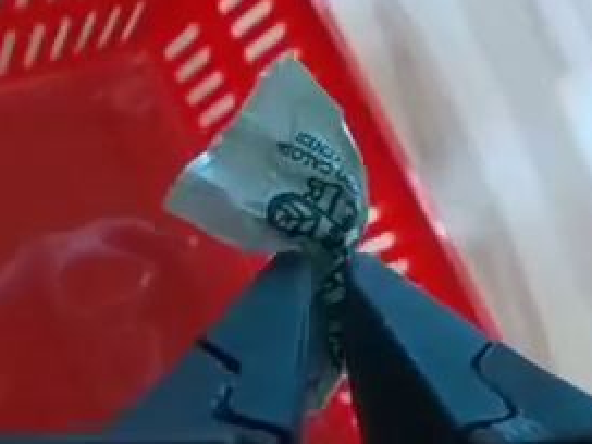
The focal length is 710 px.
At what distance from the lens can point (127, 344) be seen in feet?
0.550

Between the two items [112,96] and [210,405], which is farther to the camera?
[112,96]

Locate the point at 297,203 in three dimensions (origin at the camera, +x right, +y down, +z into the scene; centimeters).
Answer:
(0.0, -0.3, 10.4)

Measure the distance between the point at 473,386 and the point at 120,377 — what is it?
0.373 ft

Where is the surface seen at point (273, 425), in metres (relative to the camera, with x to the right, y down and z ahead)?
(-0.002, 0.017, 0.061)

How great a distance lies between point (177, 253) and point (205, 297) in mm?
13

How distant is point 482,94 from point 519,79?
30 mm

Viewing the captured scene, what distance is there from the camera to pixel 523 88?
0.995 feet

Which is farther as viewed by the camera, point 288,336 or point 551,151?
point 551,151

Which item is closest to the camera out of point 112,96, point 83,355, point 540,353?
point 83,355

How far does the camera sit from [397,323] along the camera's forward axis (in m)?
0.084

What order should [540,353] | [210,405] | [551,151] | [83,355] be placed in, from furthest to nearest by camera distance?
[551,151]
[540,353]
[83,355]
[210,405]

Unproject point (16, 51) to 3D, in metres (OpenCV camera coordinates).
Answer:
(-0.063, -0.038, 0.155)

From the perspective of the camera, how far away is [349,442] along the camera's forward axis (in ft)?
0.632

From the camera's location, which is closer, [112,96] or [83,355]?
[83,355]

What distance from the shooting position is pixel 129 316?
0.170 m

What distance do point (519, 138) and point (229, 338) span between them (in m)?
0.239

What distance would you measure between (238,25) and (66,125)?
0.049m

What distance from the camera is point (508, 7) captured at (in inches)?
12.42

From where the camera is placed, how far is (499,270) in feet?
0.849

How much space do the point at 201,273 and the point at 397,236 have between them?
0.168 ft

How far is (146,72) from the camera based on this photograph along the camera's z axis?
18.9cm

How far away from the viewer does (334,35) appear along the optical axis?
161mm
